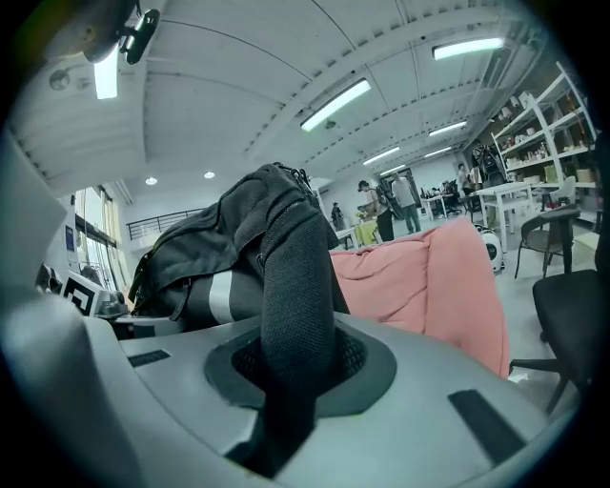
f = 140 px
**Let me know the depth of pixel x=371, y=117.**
~251.5 cm

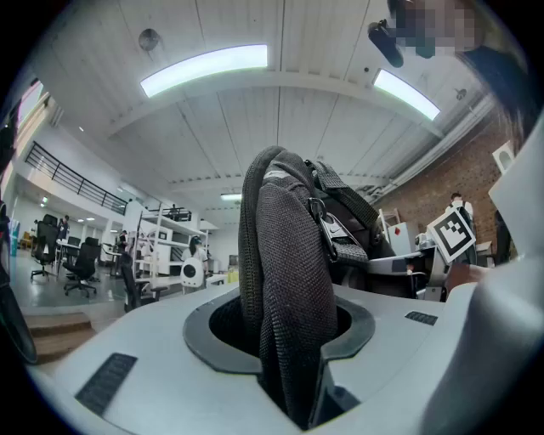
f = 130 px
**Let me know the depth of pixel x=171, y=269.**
~463.3 cm

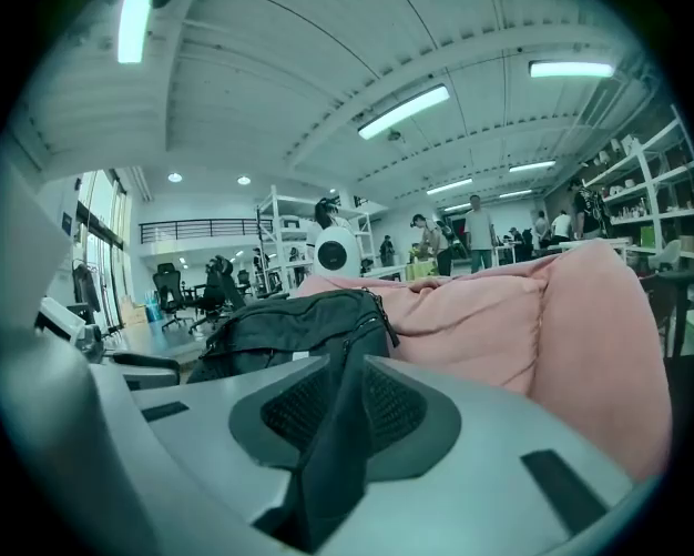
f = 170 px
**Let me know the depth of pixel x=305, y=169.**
~301.7 cm

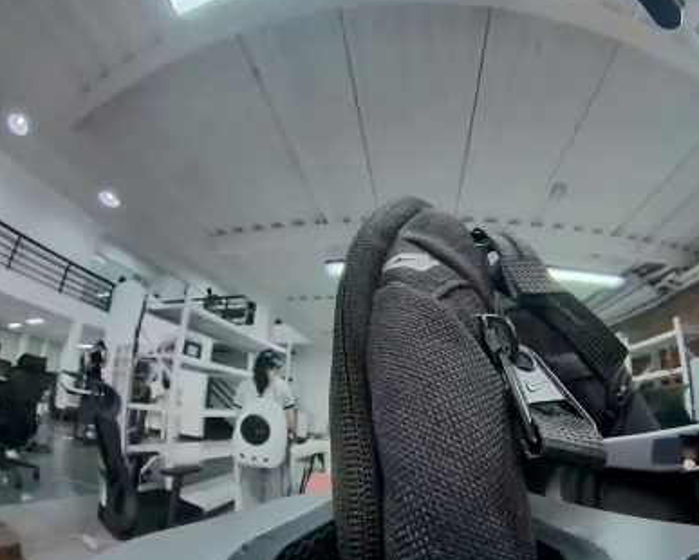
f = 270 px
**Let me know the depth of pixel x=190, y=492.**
~219.8 cm

